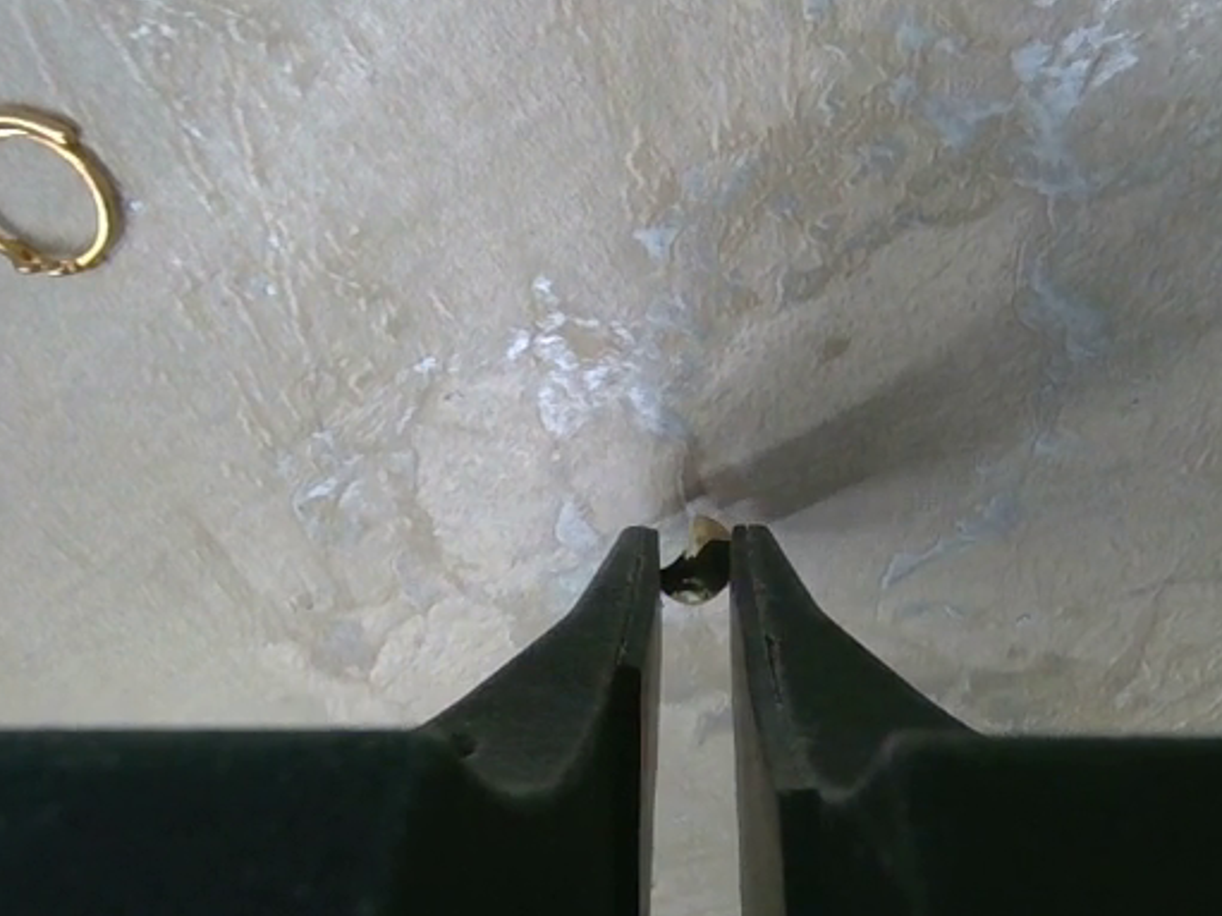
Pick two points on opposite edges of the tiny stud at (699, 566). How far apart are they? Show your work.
Actual size ≈ 1.4 cm
Opposite edges: (679, 600), (725, 527)
Size in pixels = √((725 − 679)² + (600 − 527)²) = 86 px
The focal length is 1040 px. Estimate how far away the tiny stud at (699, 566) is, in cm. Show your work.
Distance from the camera = focal length × actual size / size in pixels = 1040 × 1.4 / 86 = 16.9 cm
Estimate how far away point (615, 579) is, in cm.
12.0
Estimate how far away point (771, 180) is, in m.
0.126
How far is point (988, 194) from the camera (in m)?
0.125
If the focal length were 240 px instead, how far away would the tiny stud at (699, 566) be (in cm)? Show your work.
Distance from the camera = focal length × actual size / size in pixels = 240 × 1.4 / 86 = 3.9 cm
